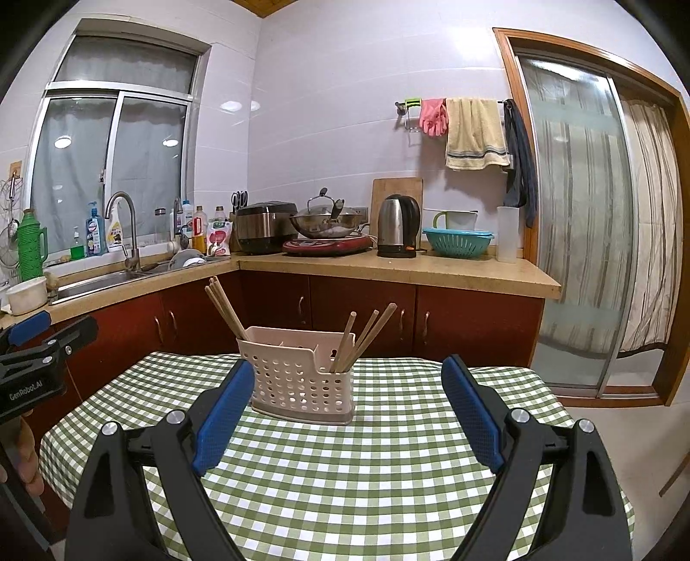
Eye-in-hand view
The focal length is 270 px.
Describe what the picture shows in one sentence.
Dark grippers with blue pads reach over a checked tablecloth toward a pale perforated holder with wooden sticks in it, with a counter, sink and window behind.
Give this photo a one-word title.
Kitchen
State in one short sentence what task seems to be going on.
A two-armed gripper setup seems to be sorting wooden utensils in a perforated holder.
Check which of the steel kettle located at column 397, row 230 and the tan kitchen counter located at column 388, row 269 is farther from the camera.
steel kettle
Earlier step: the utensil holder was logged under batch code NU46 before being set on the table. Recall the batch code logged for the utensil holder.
Batch code NU46
